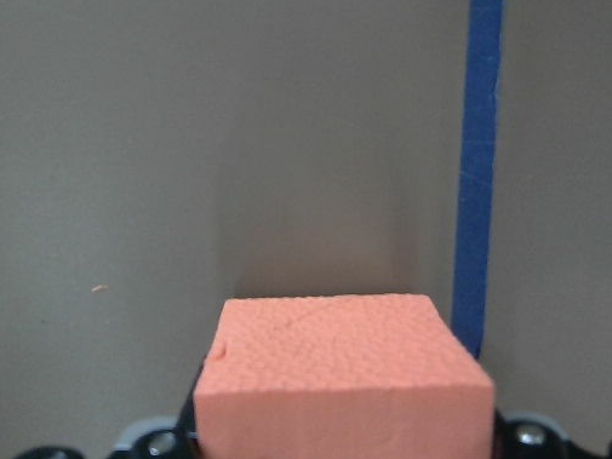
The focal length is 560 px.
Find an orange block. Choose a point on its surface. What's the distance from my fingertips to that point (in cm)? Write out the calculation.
Where the fingertips would meet: pixel (328, 380), depth ≈ 16.0 cm
Orange block: pixel (336, 382), depth ≈ 11.1 cm
Forward = object depth − fingertip depth = 11.1 − 16.0 = -4.9 cm
Right of the fingertips ≈ -0.2 cm
Down from the fingertips ≈ -1.8 cm
Straight-line distance = √(forward² + right² + down²) = √((-4.9)² + (-0.2)² + (-1.8)²) = 5.2 cm
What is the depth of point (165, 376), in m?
0.174
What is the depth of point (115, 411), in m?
0.175
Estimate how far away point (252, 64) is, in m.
0.165
